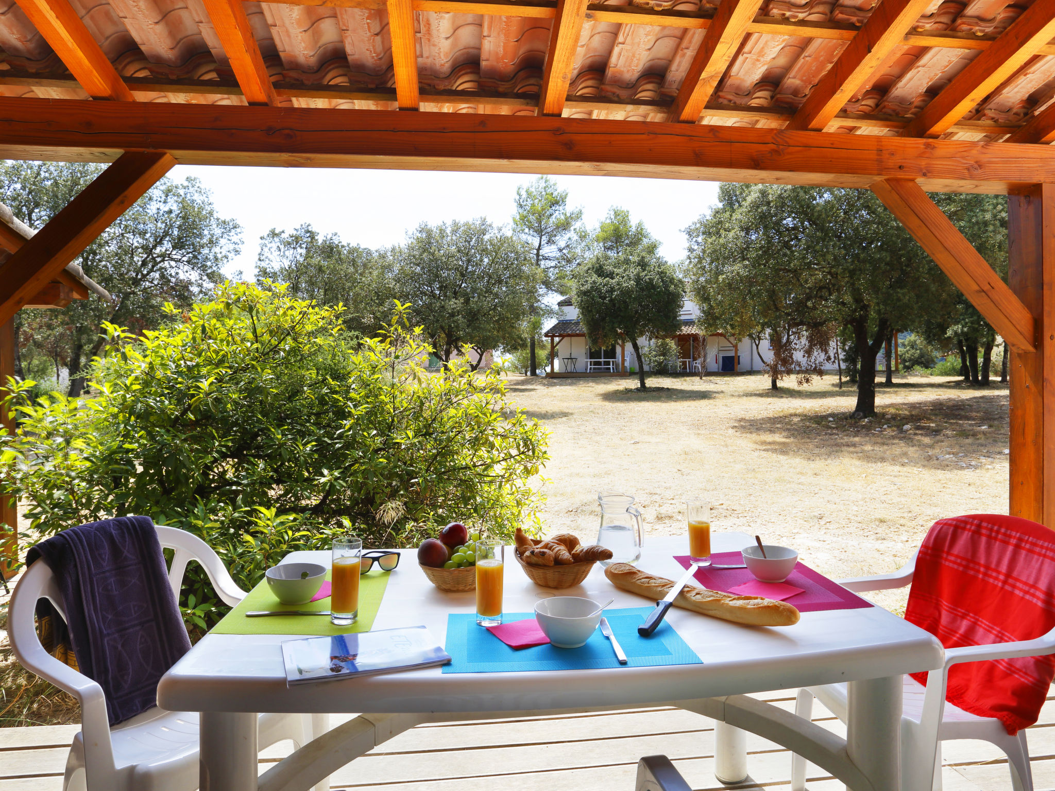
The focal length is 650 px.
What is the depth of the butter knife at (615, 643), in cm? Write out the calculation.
Edges: (600, 618), (625, 664)
Real size parallel to the image plane ≈ 9.1 cm
Apparent size = √((625 - 600)² + (664 - 618)²) = 52 px
Depth = focal length · real size / apparent size = 650 · 9.1 / 52 = 113.8 cm
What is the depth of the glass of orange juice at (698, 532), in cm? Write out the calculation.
Edges: (699, 499), (701, 564)
Real size parallel to the image plane ≈ 15.9 cm
Apparent size = √((701 - 699)² + (564 - 499)²) = 65 px
Depth = focal length · real size / apparent size = 650 · 15.9 / 65 = 159.0 cm
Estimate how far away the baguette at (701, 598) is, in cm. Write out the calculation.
Edges: (605, 574), (798, 621)
Real size parallel to the image plane ≈ 38.4 cm
Apparent size = √((798 - 605)² + (621 - 574)²) = 199 px
Depth = focal length · real size / apparent size = 650 · 38.4 / 199 = 125.4 cm
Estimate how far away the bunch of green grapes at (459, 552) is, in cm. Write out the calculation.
Edges: (471, 534), (471, 566)
Real size parallel to the image plane ≈ 6.9 cm
Apparent size = 566 - 534 = 32 px
Depth = focal length · real size / apparent size = 650 · 6.9 / 32 = 140.2 cm
